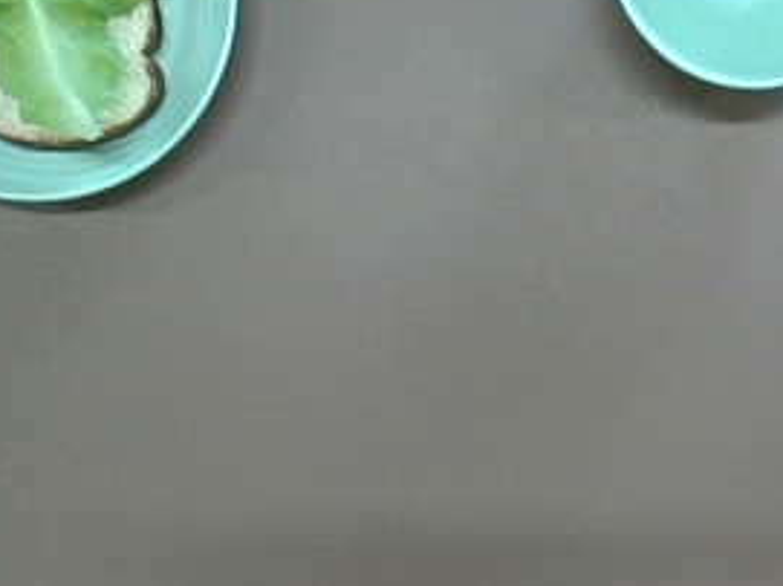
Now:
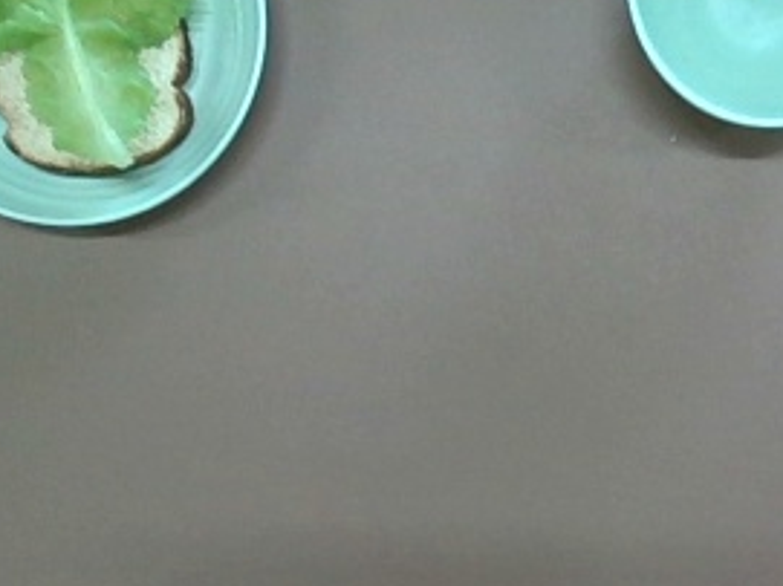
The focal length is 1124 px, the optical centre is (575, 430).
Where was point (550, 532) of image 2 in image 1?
[537, 508]
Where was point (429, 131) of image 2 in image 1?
[406, 98]
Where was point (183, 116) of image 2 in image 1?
[154, 87]
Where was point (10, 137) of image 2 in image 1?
out of view
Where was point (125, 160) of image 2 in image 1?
[95, 132]
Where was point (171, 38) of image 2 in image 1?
[140, 6]
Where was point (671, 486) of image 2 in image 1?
[660, 459]
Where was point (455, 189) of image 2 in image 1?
[434, 157]
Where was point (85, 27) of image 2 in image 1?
out of view
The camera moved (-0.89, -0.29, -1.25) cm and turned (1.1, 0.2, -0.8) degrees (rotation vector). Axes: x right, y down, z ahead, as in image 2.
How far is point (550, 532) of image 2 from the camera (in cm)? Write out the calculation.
In image 1: (537, 508)
Lens distortion: small
With the camera's turn undone = (537, 508) rotated by (-1.1, -0.2, 0.8) degrees = (532, 529)
Parallax in x = 532 − 550 = -18 px
Pixels from centre = 532 − 575 = -43 px
Depth = (focal length × move right − pixels from centre × move ahead) ÷ parallax = (1124 × (-0.89) − (-43) × (-1.25)) ÷ (-18) = (-1000.36 − 53.75) ÷ (-18) = -1054.11 ÷ (-18) = 58.6 cm
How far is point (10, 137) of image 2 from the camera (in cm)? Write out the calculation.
In image 1: out of view, so can't triangulate
Depth ≈ 55.0 cm
